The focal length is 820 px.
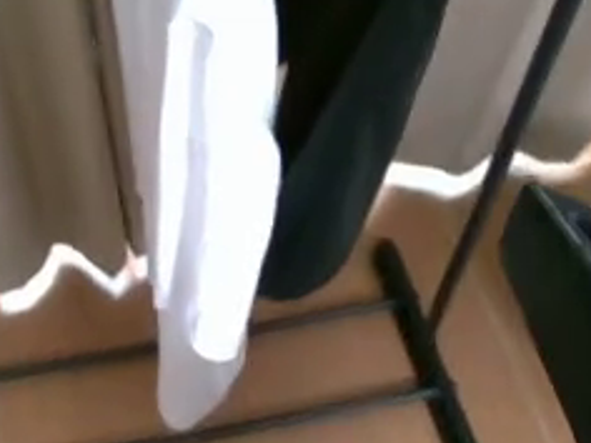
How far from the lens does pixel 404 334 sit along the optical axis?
1.381 metres

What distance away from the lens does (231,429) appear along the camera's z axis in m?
1.275

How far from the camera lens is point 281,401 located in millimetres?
1301

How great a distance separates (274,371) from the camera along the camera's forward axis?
1326 mm

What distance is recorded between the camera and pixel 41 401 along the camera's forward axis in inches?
51.27

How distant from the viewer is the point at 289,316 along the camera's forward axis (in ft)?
4.508

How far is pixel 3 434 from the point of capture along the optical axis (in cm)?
126.1

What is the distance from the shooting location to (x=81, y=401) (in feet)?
4.299
